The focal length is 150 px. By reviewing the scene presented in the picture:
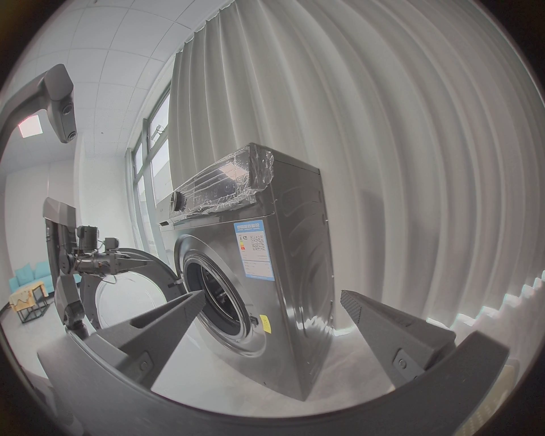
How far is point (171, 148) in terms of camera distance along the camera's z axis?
1097 mm

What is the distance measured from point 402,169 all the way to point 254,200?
1.957 feet

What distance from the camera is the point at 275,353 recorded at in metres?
0.294

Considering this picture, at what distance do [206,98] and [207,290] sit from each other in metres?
1.186

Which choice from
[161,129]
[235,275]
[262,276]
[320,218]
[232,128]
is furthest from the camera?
[161,129]

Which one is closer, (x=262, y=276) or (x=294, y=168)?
(x=262, y=276)

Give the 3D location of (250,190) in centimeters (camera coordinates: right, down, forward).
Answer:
(-3.3, -4.1, 22.0)

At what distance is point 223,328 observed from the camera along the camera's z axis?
1.531 feet

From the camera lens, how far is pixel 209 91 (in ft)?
2.601

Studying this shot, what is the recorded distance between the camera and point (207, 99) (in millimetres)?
804

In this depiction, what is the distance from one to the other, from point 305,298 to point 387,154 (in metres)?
0.557

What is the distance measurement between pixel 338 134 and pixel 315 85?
25.3cm

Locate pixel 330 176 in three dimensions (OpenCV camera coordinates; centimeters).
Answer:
(23.1, -16.2, 55.0)

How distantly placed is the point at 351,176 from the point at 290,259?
46.3 centimetres

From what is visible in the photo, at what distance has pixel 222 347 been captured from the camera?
47.4cm

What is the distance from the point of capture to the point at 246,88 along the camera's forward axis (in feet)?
2.354

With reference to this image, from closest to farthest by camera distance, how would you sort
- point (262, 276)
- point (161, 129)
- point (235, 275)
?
point (262, 276) < point (235, 275) < point (161, 129)

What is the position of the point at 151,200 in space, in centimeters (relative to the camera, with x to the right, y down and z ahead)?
(-215.3, -30.4, 216.7)

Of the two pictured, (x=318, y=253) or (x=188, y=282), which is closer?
(x=318, y=253)

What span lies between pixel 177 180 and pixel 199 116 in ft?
1.905

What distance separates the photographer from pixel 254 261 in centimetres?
25.7

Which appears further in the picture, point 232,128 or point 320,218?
point 232,128

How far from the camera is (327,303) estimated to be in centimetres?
48.7
